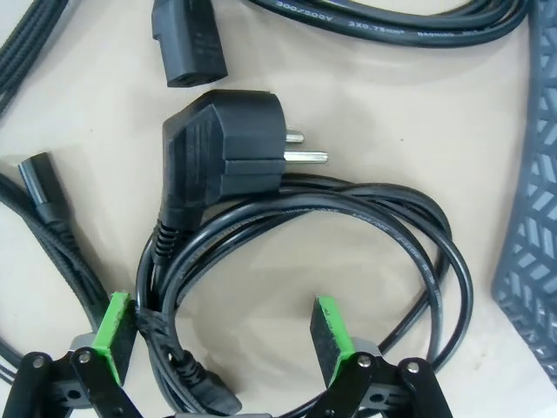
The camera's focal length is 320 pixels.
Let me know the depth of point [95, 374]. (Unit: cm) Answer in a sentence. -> Point [95, 374] is at a depth of 7.0 cm.
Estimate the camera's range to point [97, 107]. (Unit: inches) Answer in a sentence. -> Point [97, 107] lies at roughly 4.4 in from the camera.
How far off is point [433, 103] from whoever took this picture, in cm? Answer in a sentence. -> Point [433, 103] sits 11.9 cm from the camera.
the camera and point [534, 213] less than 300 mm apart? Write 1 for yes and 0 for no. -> 1
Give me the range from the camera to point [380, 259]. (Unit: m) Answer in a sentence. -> The distance between the lens and point [380, 259] is 0.144 m.
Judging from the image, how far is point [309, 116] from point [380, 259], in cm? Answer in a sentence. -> A string stretched from point [309, 116] to point [380, 259] would measure 7.4 cm.
